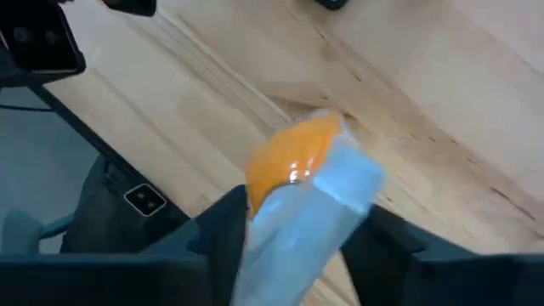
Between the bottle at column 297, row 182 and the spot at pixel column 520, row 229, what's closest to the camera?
the bottle at column 297, row 182
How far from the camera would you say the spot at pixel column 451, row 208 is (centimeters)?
~30.8 centimeters
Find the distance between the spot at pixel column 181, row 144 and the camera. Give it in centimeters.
~37.2 centimeters
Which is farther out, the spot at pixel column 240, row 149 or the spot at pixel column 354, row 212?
the spot at pixel column 240, row 149
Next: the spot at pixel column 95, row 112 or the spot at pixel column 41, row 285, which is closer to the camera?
the spot at pixel column 41, row 285
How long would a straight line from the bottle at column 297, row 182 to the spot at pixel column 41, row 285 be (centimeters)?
~7.0 centimeters
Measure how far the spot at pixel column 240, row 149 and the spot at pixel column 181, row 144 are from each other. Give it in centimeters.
~8.4 centimeters
